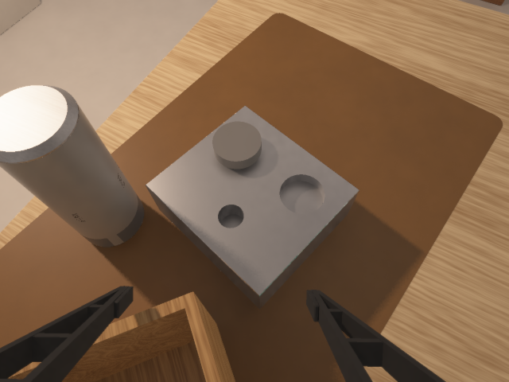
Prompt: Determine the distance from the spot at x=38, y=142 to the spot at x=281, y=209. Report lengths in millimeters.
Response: 156mm

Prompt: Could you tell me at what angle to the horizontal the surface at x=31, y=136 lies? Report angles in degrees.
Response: 0 deg

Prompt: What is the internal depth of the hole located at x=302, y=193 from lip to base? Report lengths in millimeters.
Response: 10mm

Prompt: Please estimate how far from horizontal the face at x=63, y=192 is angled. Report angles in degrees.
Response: 90 deg

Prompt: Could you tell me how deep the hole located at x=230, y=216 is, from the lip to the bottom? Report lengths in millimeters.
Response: 17mm

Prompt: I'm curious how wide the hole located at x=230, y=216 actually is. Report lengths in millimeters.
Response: 19mm

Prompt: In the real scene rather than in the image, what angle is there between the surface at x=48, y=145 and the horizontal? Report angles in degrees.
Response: 45 deg

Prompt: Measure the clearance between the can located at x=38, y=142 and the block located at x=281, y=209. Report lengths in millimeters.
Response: 12mm

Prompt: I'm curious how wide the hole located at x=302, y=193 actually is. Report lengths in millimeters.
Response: 33mm

